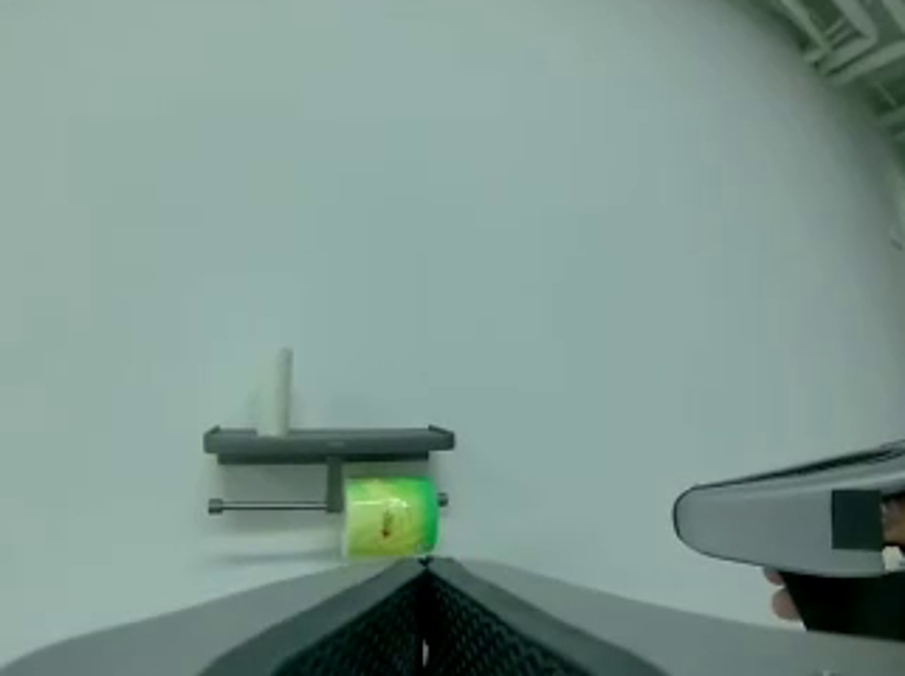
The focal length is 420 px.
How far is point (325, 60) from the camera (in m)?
0.61
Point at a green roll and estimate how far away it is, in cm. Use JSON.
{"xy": [387, 516], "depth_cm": 44.9}
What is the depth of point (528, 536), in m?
0.62
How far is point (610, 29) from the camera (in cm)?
85.9
